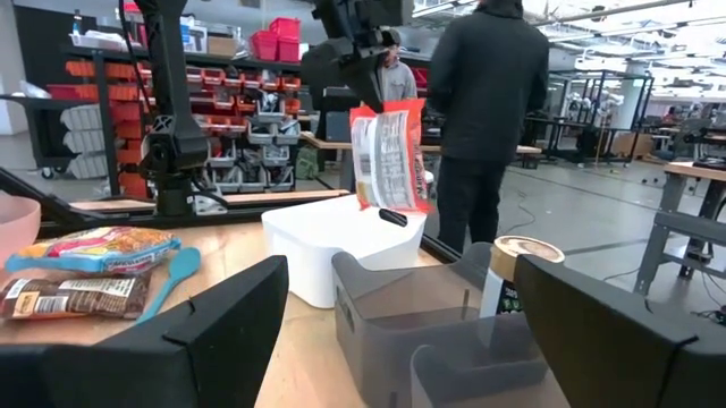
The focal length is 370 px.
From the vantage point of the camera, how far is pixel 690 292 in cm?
228.0

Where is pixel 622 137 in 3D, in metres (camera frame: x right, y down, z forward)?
(3.845, -1.034, 5.435)

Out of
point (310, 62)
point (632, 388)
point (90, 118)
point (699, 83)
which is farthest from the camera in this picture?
point (699, 83)

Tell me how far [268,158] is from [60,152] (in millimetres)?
2179

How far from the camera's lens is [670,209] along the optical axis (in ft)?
6.867

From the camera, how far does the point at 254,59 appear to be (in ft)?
6.941

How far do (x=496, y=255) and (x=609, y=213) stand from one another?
4321mm

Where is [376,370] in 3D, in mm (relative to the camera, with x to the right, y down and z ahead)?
(8, 121, 271)

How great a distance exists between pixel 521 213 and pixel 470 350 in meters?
3.748

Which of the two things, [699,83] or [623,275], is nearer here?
[623,275]

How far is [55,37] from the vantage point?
3.449 m

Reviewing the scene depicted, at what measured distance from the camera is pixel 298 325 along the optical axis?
38.1 cm

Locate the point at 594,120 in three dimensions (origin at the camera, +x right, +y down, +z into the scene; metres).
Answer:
(3.359, -1.258, 5.316)

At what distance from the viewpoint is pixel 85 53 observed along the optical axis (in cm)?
208.3

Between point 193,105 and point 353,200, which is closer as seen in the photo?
point 353,200

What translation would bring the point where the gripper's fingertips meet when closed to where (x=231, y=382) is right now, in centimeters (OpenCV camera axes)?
(-3.7, 1.7, -3.6)

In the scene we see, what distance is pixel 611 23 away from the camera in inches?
199.82

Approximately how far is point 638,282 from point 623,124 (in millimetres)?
4092

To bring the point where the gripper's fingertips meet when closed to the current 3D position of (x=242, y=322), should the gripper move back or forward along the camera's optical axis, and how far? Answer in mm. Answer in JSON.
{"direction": "back", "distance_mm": 33}

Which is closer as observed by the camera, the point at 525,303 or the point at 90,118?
the point at 525,303

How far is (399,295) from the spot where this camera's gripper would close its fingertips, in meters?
0.308

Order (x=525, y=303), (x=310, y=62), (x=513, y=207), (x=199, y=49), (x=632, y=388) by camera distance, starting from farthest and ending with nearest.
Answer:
(x=513, y=207), (x=199, y=49), (x=310, y=62), (x=525, y=303), (x=632, y=388)

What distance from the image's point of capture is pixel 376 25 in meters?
0.433

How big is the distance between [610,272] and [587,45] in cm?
419.4

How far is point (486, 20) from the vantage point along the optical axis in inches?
54.24

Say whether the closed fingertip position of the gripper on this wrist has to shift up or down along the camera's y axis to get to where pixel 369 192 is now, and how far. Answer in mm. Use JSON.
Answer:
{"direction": "up", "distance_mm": 39}

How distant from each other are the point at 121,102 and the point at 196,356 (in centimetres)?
272.5
